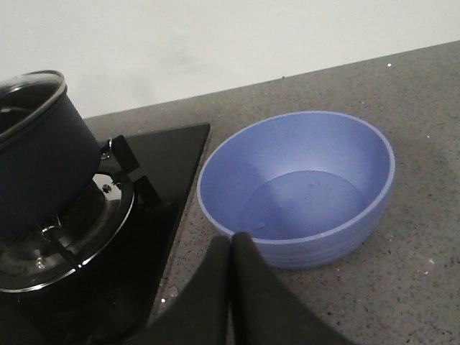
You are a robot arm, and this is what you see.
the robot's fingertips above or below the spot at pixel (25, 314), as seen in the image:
Above.
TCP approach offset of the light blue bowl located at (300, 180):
21.5 cm.
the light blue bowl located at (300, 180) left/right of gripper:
Right.
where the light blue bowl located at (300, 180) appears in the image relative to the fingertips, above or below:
Above.
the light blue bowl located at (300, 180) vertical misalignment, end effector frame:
6.3 cm down.
